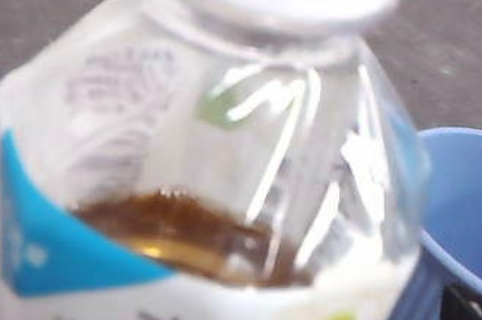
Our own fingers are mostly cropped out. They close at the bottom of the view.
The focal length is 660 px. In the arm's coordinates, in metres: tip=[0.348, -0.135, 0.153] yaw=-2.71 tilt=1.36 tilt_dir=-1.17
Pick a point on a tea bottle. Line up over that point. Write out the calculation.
Tea bottle: pixel (204, 236)
Where the gripper would land: (204, 308)
Offset right in the image: about -0.005 m
Offset up in the image: about -0.020 m, after correcting for the viewing angle (in raw pixels, the point is above the landing spot)
Image right, in the arm's axes = (cos(yaw), sin(yaw)) = (cos(-2.71), sin(-2.71)) = (-0.908, -0.418)
Image up, in the arm's axes = (-sin(yaw), cos(yaw)) = (0.418, -0.908)
Move = offset right * image right + offset up * image up = -0.005 * (-0.908, -0.418) + (-0.020) * (0.418, -0.908) = (-0.004, 0.020) m
Goal = tip + move = (0.348, -0.135) + (-0.004, 0.020) = (0.344, -0.115) m
Length of the move = sqrt((-0.004)^2 + 0.020^2) = 0.02040 m
Lined up before moving (within 0.02 m)? 0.02040 >= 0.02, so no
